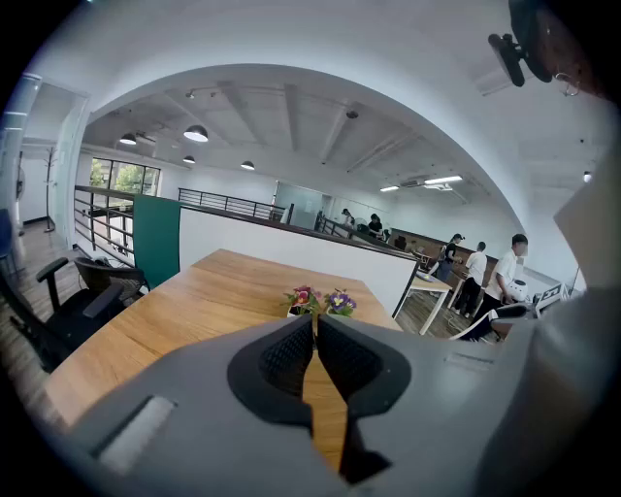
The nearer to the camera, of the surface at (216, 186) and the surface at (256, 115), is the surface at (256, 115).
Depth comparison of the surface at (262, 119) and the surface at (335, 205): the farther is the surface at (335, 205).
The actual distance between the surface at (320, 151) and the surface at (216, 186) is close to 417 cm.
